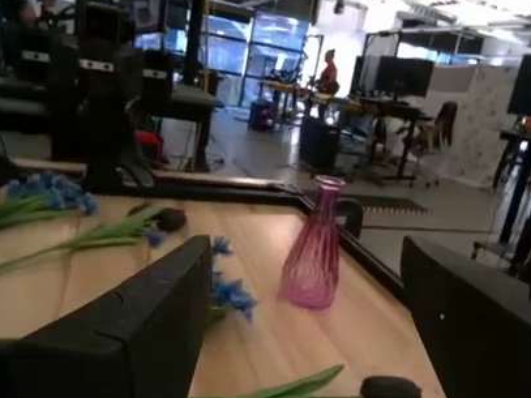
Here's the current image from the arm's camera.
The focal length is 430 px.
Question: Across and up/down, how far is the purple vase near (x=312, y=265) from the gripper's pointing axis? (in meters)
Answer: 0.035 meters right; 0.201 meters down

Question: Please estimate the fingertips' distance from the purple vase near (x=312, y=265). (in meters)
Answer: 0.378 meters

